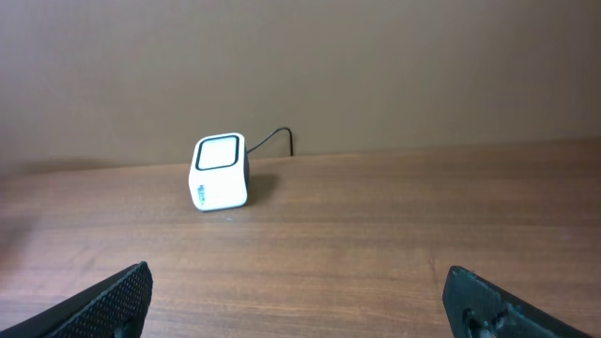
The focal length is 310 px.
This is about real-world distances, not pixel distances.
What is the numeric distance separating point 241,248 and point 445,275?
0.244 meters

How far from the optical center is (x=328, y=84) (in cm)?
57.0

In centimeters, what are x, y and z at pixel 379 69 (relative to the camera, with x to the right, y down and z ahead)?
(14.7, -17.6, 54.3)

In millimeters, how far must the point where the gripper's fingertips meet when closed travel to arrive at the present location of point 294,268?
273

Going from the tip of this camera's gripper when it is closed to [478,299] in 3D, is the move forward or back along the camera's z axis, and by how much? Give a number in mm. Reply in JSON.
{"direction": "back", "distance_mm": 18}

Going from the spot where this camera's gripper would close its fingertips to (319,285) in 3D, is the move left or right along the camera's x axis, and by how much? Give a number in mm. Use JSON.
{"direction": "right", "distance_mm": 24}

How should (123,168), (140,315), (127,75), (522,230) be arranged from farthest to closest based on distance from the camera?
(123,168) > (127,75) > (522,230) > (140,315)

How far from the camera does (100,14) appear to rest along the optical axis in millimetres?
573

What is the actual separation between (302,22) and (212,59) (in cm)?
18.6

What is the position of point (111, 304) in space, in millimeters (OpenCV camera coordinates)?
(-46, 34, 75)

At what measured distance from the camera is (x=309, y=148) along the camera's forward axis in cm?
63.9

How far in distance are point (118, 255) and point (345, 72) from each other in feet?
1.537

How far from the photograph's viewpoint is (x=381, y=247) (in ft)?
1.206

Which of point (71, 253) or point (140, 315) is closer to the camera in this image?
point (140, 315)

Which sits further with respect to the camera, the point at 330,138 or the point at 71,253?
the point at 330,138

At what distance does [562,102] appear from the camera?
522 millimetres

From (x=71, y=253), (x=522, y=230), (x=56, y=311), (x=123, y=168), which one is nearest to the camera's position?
(x=56, y=311)

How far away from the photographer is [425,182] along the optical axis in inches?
19.02

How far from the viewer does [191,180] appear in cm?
48.1

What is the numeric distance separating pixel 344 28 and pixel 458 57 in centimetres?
20.1

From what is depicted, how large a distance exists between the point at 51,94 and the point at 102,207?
0.325 metres

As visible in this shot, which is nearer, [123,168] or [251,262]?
[251,262]

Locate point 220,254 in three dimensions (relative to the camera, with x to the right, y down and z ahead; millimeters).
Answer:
(-100, 113, 395)

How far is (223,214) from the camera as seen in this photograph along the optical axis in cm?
48.1

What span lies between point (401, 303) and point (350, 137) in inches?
14.66

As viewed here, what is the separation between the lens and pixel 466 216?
0.396 m

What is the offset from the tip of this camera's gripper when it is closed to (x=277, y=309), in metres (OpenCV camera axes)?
(-0.020, 0.108, 0.214)
